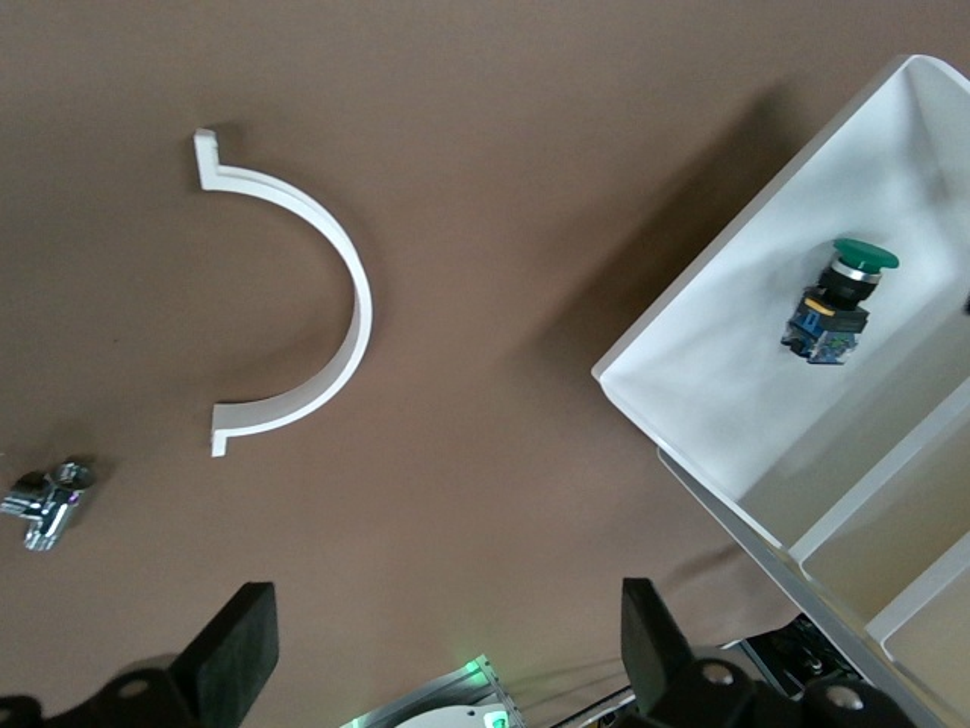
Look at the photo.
For the jaws to reach the button at [841, 301], they need to travel 24 centimeters to the right, 9 centimeters up and 22 centimeters forward.
